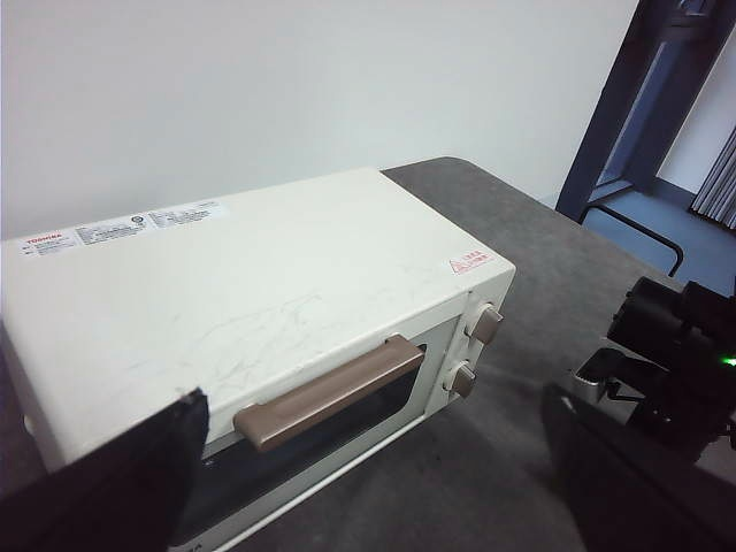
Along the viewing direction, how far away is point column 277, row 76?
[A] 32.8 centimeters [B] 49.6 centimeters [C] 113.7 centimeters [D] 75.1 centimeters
D
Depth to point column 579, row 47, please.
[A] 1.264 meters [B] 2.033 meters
A
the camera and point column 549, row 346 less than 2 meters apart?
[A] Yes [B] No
A
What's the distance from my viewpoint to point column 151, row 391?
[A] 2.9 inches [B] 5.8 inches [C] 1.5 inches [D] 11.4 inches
D
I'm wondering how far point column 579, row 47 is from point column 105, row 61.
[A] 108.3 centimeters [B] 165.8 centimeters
A
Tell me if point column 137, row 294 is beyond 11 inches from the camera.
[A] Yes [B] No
A
